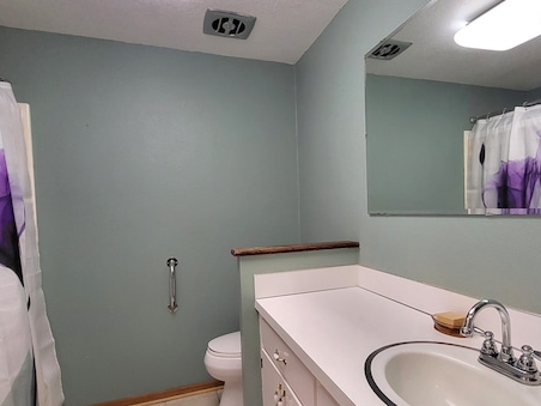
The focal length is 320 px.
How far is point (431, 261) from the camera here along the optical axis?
1.14 metres

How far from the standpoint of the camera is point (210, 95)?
225 centimetres

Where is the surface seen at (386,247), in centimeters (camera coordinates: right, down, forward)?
(54, 21, 140)

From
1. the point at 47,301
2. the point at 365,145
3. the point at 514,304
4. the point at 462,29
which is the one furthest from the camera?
the point at 47,301

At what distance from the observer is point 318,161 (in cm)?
205

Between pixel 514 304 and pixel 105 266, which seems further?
pixel 105 266

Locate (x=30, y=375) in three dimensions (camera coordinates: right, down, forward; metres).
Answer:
(-1.17, 0.86, 1.62)

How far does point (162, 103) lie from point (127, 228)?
83cm

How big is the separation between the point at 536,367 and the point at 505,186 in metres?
0.50

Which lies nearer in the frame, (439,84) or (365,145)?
(439,84)

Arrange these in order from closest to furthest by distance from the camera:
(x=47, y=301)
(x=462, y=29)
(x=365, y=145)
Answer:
(x=462, y=29) → (x=365, y=145) → (x=47, y=301)

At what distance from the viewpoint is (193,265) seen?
2.18 metres

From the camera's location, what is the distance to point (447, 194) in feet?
3.57

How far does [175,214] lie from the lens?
2169 mm

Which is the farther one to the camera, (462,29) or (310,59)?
(310,59)

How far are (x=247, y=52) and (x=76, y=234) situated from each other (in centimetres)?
159

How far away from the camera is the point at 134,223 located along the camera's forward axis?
211 cm

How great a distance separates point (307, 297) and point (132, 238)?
4.16ft

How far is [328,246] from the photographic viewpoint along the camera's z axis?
154cm

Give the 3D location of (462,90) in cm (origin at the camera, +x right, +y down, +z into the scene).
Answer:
(67, -39, 106)

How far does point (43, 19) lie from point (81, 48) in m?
0.20

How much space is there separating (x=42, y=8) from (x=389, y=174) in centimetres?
196

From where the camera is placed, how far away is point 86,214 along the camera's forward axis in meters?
2.05
